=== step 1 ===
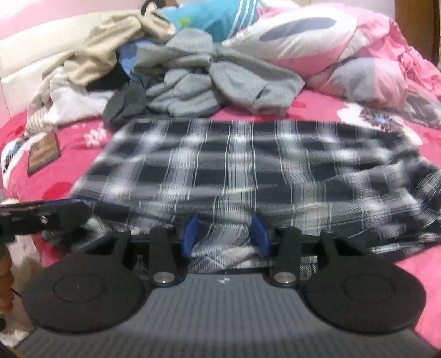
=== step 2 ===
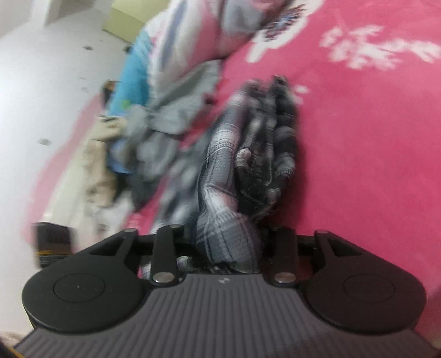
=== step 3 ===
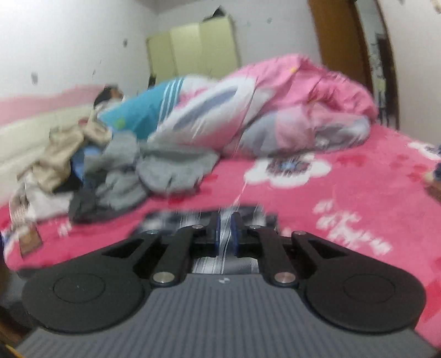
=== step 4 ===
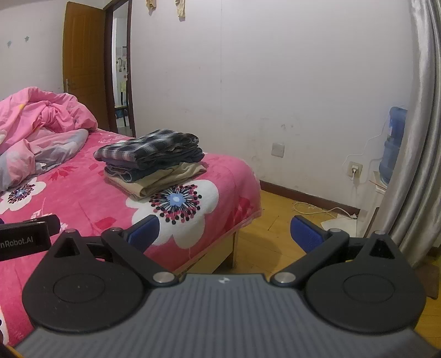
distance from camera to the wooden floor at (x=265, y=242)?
103.1 centimeters

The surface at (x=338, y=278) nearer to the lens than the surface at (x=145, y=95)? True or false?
true

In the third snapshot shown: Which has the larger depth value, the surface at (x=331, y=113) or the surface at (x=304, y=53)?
the surface at (x=304, y=53)

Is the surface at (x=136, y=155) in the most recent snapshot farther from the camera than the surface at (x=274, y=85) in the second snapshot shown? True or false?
true

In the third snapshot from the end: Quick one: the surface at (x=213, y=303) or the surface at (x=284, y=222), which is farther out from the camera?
the surface at (x=284, y=222)

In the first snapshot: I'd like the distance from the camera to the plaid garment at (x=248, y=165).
22.5 centimeters

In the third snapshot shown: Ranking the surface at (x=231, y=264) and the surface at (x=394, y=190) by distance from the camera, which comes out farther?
the surface at (x=394, y=190)

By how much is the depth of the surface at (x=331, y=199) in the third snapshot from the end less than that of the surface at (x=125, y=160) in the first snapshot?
10.5 centimeters

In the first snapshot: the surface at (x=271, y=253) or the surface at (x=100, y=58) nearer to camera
the surface at (x=271, y=253)

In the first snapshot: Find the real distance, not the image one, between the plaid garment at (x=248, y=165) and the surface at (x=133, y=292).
19.0 centimeters

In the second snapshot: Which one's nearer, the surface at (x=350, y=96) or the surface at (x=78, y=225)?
the surface at (x=350, y=96)

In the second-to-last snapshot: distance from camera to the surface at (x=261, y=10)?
204.8 centimeters

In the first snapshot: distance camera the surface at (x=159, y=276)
5.6 centimeters

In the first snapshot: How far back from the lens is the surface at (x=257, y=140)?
26.1 centimeters

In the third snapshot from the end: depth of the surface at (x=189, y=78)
55.5 centimeters

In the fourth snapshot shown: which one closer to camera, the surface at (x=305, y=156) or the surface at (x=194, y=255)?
the surface at (x=194, y=255)

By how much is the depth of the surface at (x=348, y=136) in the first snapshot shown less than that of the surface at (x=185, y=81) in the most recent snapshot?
130.4 centimeters

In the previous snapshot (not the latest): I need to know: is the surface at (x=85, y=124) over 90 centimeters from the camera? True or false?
false

